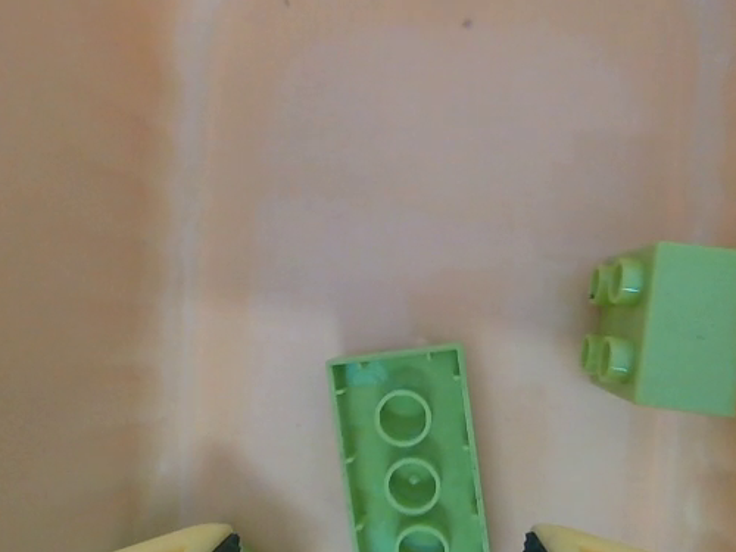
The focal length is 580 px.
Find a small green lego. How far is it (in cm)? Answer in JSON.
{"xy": [669, 346], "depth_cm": 10.8}
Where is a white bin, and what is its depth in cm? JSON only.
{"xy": [184, 193], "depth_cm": 14.8}
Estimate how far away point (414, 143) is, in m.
0.142
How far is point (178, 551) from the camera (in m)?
0.079
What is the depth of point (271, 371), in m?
0.148
